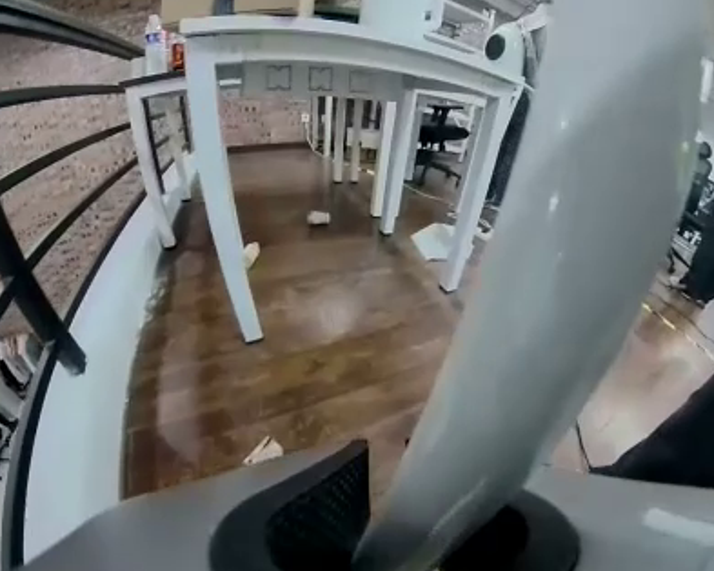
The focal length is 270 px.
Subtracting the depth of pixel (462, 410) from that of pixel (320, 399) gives 59.6cm.
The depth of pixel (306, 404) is 64.0cm.
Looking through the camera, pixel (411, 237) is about 140.5cm away.
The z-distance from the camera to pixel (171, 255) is 117.3cm.
